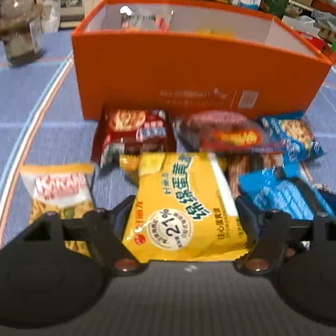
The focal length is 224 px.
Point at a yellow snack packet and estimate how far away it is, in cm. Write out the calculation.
Position in the image: (185, 204)
Endpoints: (132, 208), (235, 206)
Apparent size = √((235 − 132)² + (208 − 206)²) = 103 px
Physical size ≈ 6.1 cm
Distance from the camera = focal length × physical size / apparent size = 224 × 6.1 / 103 = 13.3 cm
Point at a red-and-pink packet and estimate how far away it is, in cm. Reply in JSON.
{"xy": [224, 132], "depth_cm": 18.8}
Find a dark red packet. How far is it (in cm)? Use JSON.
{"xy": [134, 132], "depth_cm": 19.5}
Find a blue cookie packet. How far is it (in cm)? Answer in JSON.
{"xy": [293, 135], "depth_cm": 23.8}
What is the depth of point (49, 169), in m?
0.153
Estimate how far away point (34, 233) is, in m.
0.068
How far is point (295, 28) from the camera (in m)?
1.267
